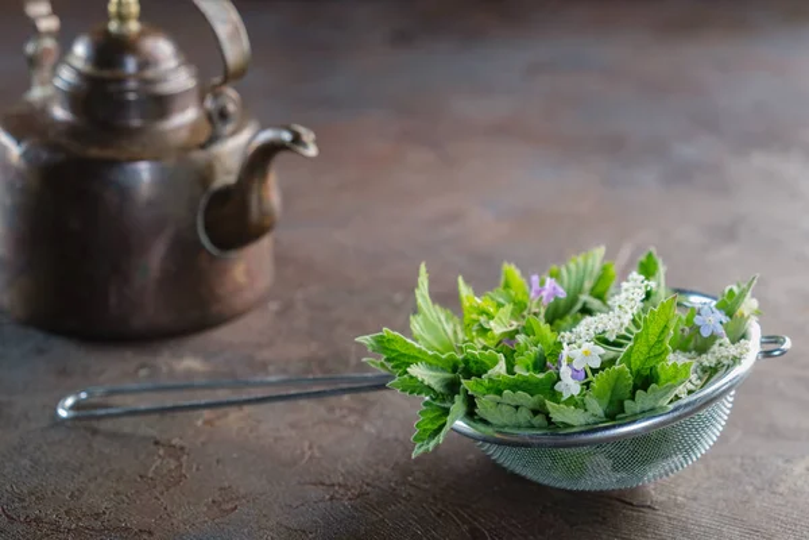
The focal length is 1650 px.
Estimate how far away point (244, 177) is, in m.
0.584
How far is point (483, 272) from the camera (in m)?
0.656
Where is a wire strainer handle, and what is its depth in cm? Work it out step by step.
Pixel: (103, 411)
Edges: (57, 405), (391, 378)
Size in the image = √((391 - 57)² + (405 - 378)²) = 335 px
Actual size ≈ 11.2 cm
Distance from the camera = focal length · actual size / size in the image = 1650 · 11.2 / 335 = 55.2 cm
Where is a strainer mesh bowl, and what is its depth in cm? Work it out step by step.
Pixel: (618, 454)
Edges: (494, 459), (717, 438)
Size in the image = √((717 - 494)² + (459 - 438)²) = 224 px
Actual size ≈ 6.6 cm
Distance from the camera = focal length · actual size / size in the image = 1650 · 6.6 / 224 = 48.6 cm
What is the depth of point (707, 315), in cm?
48.4
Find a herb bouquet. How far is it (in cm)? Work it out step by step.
Pixel: (560, 348)
Edges: (371, 365), (748, 324)
Size in the image = √((748 - 371)² + (365 - 324)²) = 379 px
Actual size ≈ 11.1 cm
Distance from the camera = focal length · actual size / size in the image = 1650 · 11.1 / 379 = 48.3 cm
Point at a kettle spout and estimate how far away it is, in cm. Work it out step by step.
Pixel: (252, 191)
Edges: (212, 250), (297, 126)
Size in the image = √((297 - 212)² + (250 - 126)²) = 150 px
Actual size ≈ 5.3 cm
Distance from the camera = focal length · actual size / size in the image = 1650 · 5.3 / 150 = 58.3 cm
